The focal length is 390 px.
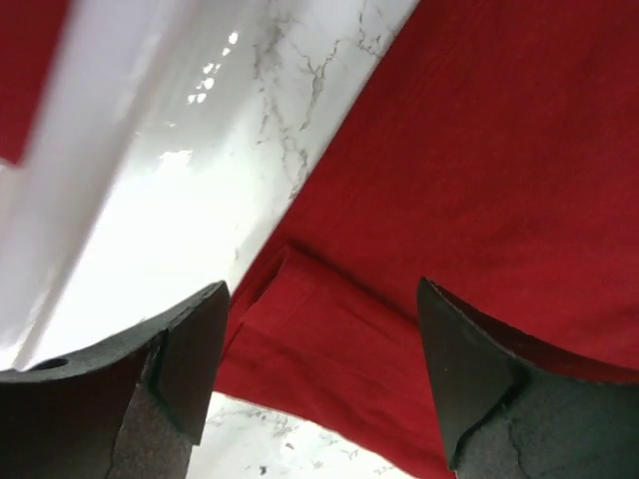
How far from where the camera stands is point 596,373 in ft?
0.211

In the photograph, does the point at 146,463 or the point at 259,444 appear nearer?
the point at 146,463

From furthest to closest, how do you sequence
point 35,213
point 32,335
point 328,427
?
point 328,427
point 32,335
point 35,213

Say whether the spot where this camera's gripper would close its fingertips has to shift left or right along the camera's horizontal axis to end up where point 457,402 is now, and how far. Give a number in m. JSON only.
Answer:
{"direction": "right", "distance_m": 0.037}

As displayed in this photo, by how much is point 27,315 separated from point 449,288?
0.764 feet

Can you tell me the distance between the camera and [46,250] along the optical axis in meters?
0.194

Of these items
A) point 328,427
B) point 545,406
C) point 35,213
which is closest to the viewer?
point 545,406

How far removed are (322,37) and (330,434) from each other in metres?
0.250

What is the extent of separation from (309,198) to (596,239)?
15.0cm

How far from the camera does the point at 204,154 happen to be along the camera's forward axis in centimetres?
17.3

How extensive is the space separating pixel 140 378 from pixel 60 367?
0.014 m

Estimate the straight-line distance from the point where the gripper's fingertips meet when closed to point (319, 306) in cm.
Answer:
6.2

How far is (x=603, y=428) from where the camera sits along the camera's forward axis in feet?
0.174

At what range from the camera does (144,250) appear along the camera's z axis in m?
0.196

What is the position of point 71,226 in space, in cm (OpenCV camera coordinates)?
(-12.3, -0.7, 18.8)

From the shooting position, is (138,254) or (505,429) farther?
(138,254)

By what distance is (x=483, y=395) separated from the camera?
3.41 inches

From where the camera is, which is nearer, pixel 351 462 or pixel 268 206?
pixel 268 206

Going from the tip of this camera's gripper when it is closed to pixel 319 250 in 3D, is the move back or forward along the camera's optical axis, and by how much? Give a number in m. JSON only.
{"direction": "forward", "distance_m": 0.048}

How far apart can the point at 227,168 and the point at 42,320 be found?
143mm

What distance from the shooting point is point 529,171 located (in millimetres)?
180

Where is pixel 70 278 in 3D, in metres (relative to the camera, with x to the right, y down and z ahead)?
(-0.133, 0.020, 0.202)

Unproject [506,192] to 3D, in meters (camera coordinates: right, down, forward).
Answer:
(0.087, -0.023, 0.185)

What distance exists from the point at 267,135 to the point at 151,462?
0.128 meters

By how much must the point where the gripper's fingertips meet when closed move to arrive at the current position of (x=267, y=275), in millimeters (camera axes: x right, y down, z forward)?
(-28, -1, 50)

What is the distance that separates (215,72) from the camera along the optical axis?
0.512 feet

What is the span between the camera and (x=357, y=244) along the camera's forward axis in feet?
0.643
